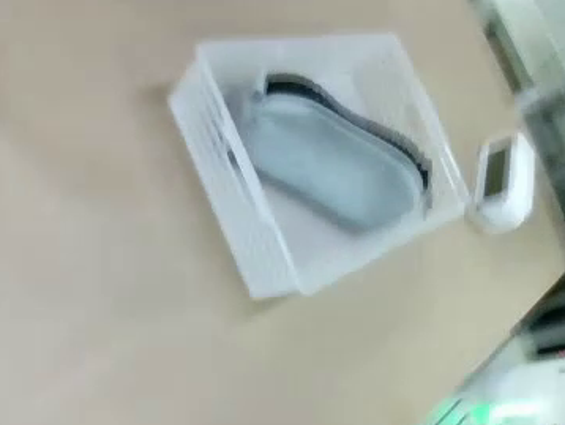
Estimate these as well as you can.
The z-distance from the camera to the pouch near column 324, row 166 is 52.7cm.
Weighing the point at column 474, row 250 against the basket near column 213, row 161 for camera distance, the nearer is the basket near column 213, row 161.
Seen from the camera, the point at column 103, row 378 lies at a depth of 38.7cm.
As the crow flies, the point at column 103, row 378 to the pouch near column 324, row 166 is 27.0cm.
